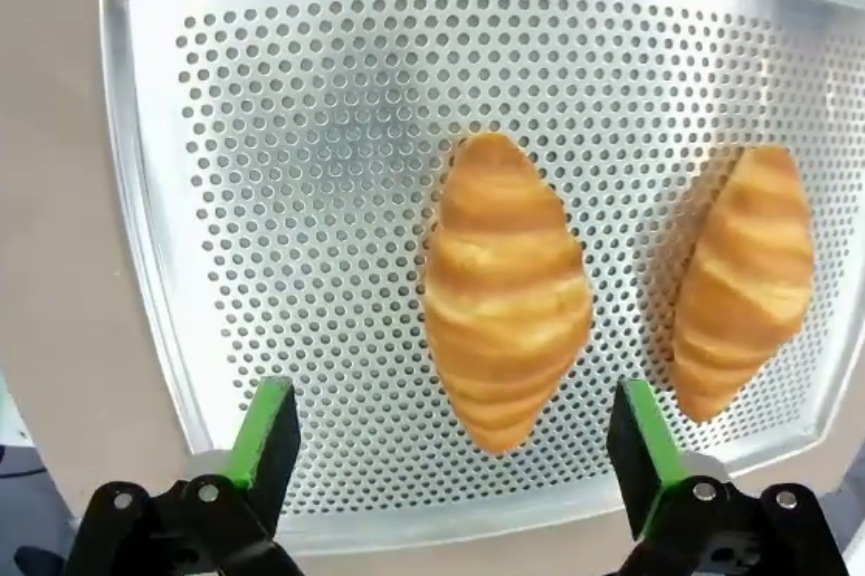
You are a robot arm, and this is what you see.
When resizing the outline of the perforated metal tray at (296,81) to match the golden croissant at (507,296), would a scale factor above 1 be an error? Yes
A card covers exactly one half of the image, right or left. Which half must it be if the part of the perforated metal tray at (296,81) is hidden? Left
Suppose the golden croissant gets the label 'smaller item' and the perforated metal tray at (296,81) gets 'larger item'. Is that labeling mistaken? No
